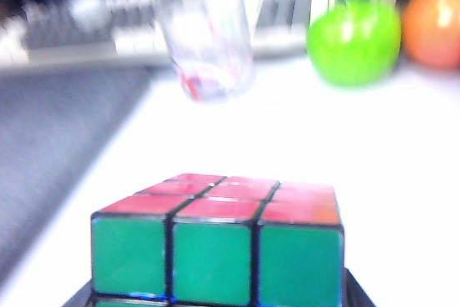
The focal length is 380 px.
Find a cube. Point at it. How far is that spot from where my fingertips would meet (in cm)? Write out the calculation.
Where the fingertips would meet: at (222, 276), depth ≈ 9.6 cm
Cube: at (213, 229), depth ≈ 8.3 cm
Forward = object depth - fingertip depth = 8.3 - 9.6 = -1.3 cm
Right of the fingertips ≈ -0.1 cm
Down from the fingertips ≈ -1.5 cm
Straight-line distance = √(forward² + right² + down²) = √((-1.3)² + (-0.1)² + (-1.5)²) = 2.0 cm
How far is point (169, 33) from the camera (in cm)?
32.0
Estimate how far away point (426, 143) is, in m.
0.278
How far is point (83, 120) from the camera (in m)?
0.339
